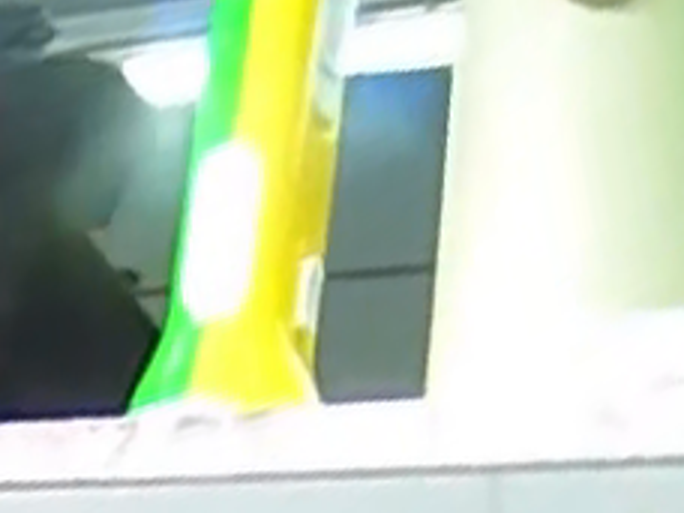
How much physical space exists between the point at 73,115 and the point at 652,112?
183 mm

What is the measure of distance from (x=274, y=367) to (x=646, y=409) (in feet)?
0.435

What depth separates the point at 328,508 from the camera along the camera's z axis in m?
0.444

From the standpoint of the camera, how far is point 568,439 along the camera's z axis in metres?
0.418

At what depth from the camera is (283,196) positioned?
0.552 meters

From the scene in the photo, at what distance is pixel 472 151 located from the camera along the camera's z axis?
1.706ft

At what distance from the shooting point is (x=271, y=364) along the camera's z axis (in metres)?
0.520

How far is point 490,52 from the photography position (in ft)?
1.728

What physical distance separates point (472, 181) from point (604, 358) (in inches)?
4.23

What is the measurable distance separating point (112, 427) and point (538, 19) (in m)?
0.149

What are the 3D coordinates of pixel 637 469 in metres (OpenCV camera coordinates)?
(0.059, 0.043, 0.409)

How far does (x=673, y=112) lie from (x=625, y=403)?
0.403 ft

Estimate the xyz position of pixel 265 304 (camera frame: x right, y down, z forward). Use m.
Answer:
(-0.020, 0.012, 0.518)

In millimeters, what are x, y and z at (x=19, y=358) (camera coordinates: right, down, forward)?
(-85, 27, 531)

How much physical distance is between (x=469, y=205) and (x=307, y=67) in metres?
0.080

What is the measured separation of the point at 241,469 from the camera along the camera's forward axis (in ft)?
1.511

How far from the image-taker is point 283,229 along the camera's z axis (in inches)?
21.34

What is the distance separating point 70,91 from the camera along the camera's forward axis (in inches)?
24.43
